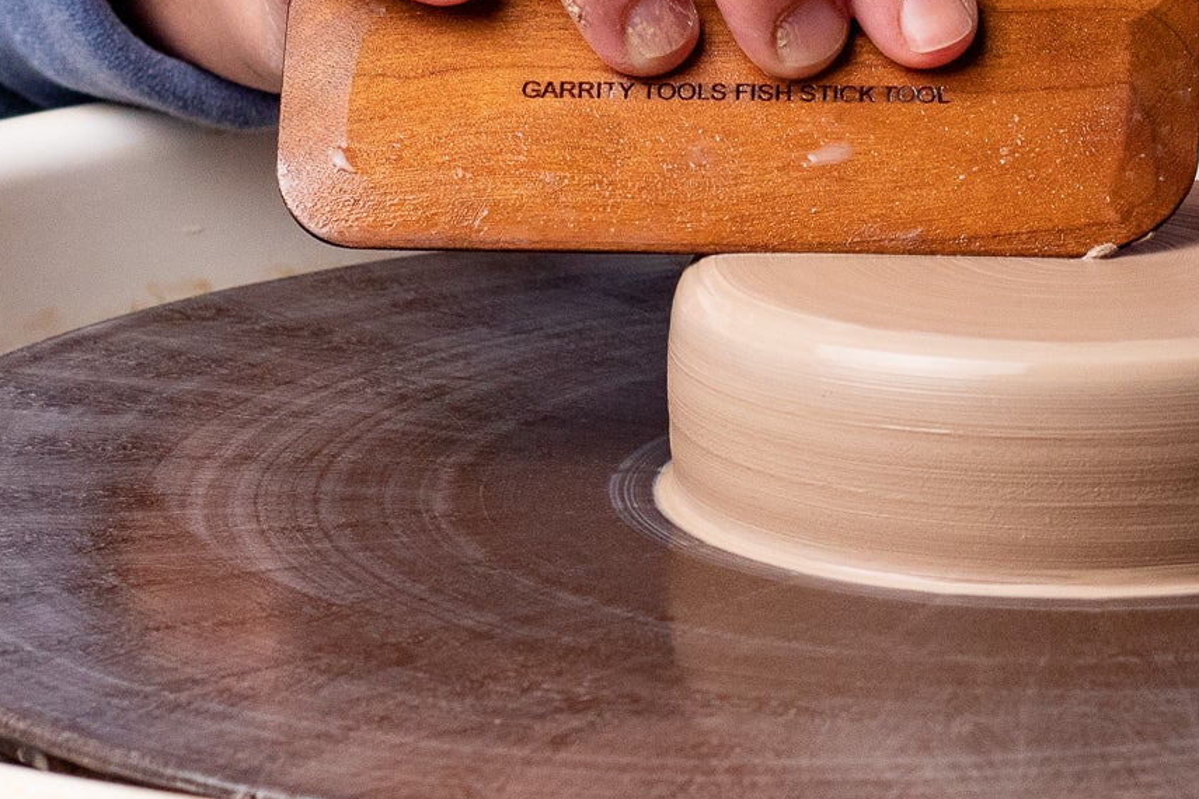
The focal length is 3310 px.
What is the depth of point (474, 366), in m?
0.621
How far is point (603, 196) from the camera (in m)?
0.558
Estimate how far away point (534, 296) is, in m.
0.661
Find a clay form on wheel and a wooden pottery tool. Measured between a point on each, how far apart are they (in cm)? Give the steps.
Clay form on wheel: pixel (1093, 410), depth ≈ 50.4 cm
Wooden pottery tool: pixel (739, 132), depth ≈ 55.9 cm
Gap in the image plane ≈ 7.0 cm
Depth gap = 55.9 − 50.4 = 5.5 cm
Straight-line distance = √(gap in the image plane² + depth gap²) = √(7.0² + 5.5²) = 8.9 cm
